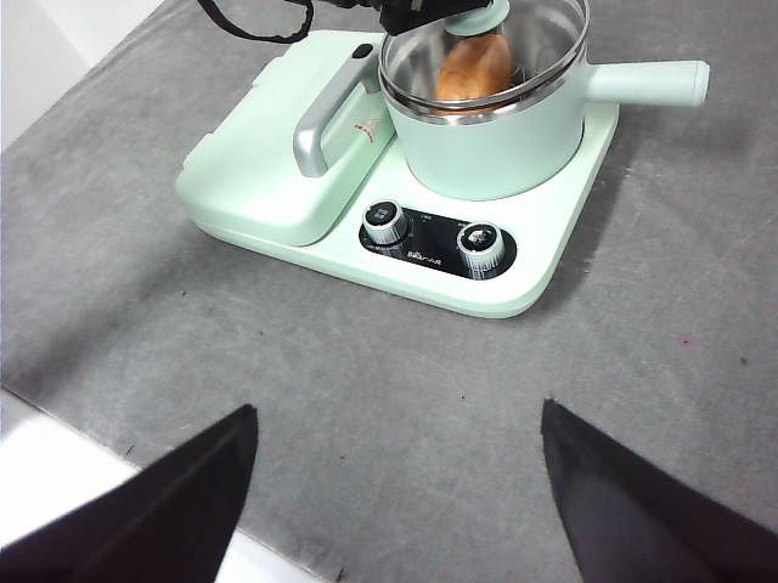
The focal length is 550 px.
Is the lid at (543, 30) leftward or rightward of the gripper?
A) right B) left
A) right
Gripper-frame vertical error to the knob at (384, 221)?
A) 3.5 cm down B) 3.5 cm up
A) 3.5 cm down
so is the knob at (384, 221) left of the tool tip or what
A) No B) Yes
B) Yes
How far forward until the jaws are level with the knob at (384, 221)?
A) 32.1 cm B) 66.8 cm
A) 32.1 cm
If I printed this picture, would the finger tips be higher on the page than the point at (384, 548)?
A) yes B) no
A) yes
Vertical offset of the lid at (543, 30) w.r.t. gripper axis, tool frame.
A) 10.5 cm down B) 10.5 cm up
B) 10.5 cm up
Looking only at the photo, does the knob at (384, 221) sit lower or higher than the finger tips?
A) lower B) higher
B) higher
